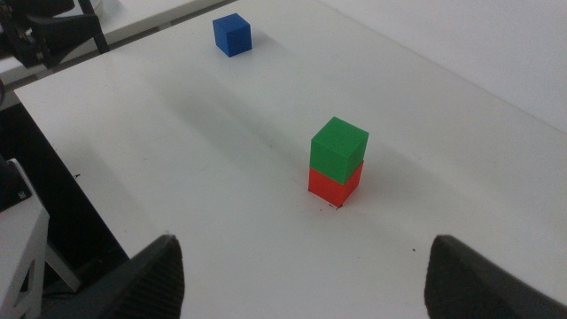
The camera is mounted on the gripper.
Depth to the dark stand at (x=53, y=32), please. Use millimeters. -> Its depth is about 398 mm.
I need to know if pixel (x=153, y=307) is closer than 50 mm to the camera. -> no
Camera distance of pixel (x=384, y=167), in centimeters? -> It's about 57.0 cm away.
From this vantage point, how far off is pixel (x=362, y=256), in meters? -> Maybe 0.476 m.
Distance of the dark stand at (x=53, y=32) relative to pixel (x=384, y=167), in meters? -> About 0.432 m apart.
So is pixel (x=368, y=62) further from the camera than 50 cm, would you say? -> yes
